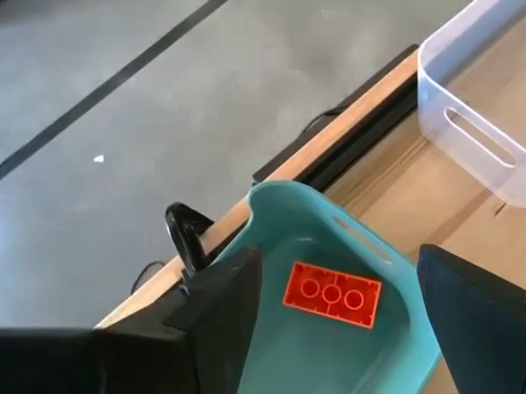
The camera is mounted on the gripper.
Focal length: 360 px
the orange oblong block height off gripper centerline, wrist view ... down: 9.5 cm
